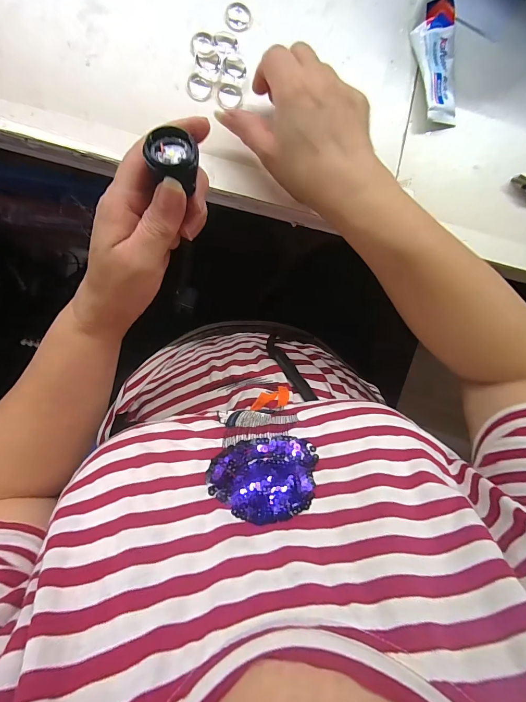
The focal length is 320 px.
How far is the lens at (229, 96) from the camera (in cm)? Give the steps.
Edges: (215, 96), (243, 96)
Actual size ~ 2.4 cm
Size in the image = 243 - 215 = 28 px
Distance = focal length * actual size / size in the image = 320 * 2.4 / 28 = 27.4 cm
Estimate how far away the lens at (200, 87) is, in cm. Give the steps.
Edges: (197, 72), (197, 102)
Actual size ~ 2.5 cm
Size in the image = 102 - 72 = 30 px
Distance = focal length * actual size / size in the image = 320 * 2.5 / 30 = 26.7 cm
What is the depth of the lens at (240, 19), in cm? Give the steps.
Edges: (238, 1), (238, 33)
Actual size ~ 2.7 cm
Size in the image = 33 - 1 = 32 px
Distance = focal length * actual size / size in the image = 320 * 2.7 / 32 = 27.0 cm
